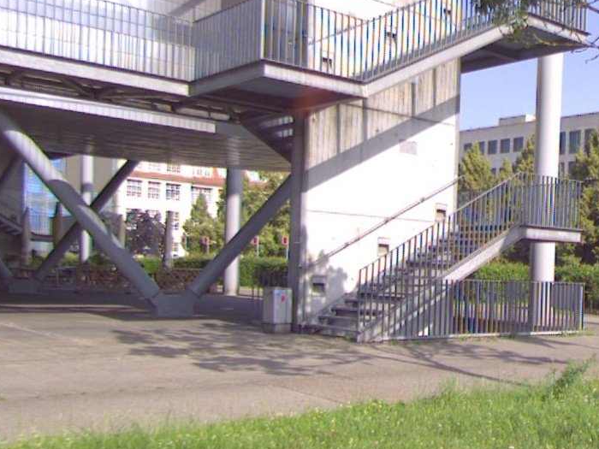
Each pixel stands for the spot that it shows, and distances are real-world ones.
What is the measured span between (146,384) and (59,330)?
6.73 m

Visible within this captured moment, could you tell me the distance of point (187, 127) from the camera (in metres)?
19.3

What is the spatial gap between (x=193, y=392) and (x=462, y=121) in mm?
10574

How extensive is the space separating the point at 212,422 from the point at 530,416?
2.61 m

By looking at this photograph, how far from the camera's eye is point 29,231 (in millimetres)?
43760

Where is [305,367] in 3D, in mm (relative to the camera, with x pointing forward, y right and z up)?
(11689, 98, -1870)

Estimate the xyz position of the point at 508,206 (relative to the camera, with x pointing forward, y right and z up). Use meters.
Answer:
(19.50, 4.85, 0.43)

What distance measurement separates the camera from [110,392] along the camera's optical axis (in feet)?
30.5

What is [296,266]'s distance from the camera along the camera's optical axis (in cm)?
1628

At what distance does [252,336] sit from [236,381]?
566 cm

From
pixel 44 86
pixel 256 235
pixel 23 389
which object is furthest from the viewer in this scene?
pixel 256 235

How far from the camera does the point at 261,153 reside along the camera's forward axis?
71.9 feet

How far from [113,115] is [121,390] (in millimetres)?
9874

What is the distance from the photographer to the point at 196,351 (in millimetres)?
13442

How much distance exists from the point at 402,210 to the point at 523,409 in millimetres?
10277

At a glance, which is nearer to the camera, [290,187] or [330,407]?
[330,407]

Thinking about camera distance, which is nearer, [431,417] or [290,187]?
[431,417]

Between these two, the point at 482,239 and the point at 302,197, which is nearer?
the point at 302,197

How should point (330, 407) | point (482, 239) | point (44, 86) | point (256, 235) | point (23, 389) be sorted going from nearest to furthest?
point (330, 407)
point (23, 389)
point (44, 86)
point (482, 239)
point (256, 235)

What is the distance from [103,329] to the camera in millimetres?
16494

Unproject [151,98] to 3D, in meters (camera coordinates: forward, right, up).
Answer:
(16.36, -2.54, 2.14)

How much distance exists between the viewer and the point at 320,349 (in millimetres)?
13704

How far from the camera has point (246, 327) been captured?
18.0m
